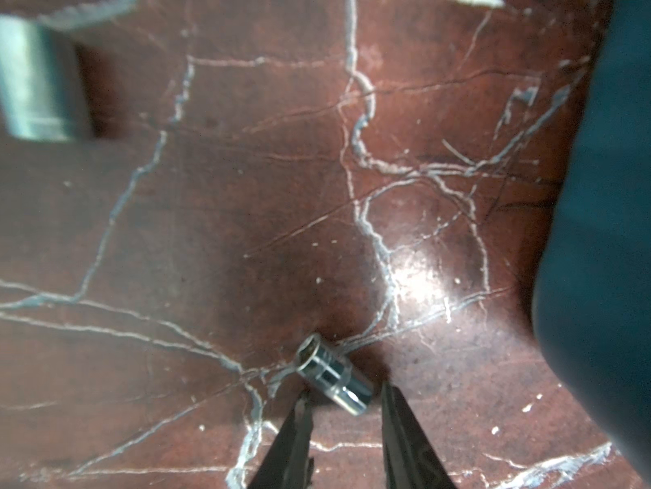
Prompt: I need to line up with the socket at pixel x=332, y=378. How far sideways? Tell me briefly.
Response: 0.5 centimetres left, more or less.

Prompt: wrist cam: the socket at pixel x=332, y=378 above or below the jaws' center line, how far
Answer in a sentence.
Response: You need 1.4 centimetres up.

